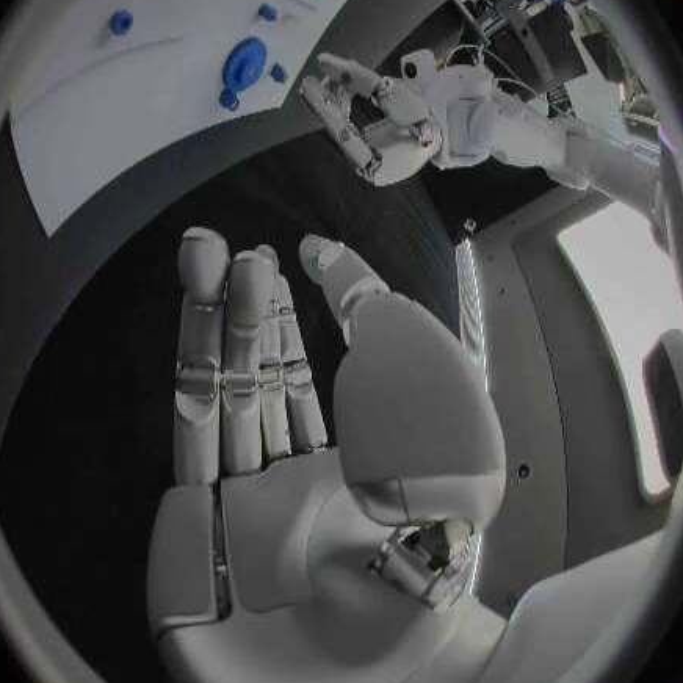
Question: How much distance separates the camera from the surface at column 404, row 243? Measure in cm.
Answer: 142.8

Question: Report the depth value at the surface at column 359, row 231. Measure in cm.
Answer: 109.3

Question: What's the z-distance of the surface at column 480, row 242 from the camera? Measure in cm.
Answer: 212.6

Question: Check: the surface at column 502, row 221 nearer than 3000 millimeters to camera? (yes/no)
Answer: Yes

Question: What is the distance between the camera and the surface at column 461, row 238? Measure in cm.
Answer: 239.6

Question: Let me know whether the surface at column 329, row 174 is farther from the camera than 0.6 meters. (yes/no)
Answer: Yes

